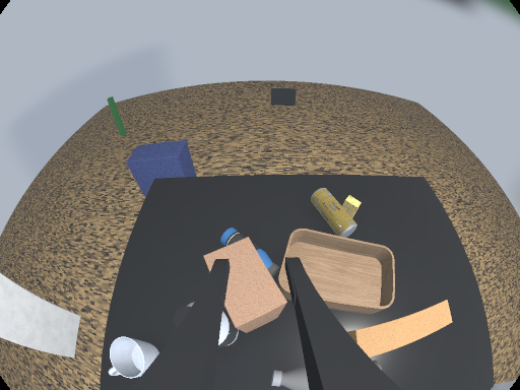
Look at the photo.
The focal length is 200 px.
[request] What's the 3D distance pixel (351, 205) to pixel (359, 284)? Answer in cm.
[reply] 19
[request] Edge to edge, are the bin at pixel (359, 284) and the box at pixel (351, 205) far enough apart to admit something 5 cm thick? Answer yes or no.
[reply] Yes
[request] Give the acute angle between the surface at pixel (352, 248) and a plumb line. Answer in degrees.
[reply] 2
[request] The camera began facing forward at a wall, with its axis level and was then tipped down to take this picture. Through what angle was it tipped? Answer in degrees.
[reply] 48
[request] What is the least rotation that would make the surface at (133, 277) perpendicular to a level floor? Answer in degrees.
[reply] 90
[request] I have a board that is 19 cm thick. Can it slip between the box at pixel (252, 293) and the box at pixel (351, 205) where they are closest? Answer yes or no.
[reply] Yes
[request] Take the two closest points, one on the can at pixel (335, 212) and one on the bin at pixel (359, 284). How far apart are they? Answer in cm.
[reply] 2
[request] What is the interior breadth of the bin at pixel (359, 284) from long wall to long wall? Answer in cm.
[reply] 13
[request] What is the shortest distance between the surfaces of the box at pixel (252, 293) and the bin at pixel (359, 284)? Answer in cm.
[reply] 3
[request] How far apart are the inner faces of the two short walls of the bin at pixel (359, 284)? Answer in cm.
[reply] 23
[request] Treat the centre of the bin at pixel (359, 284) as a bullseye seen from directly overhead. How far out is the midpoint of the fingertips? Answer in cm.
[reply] 18
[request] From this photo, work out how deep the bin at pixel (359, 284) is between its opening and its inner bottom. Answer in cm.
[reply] 5
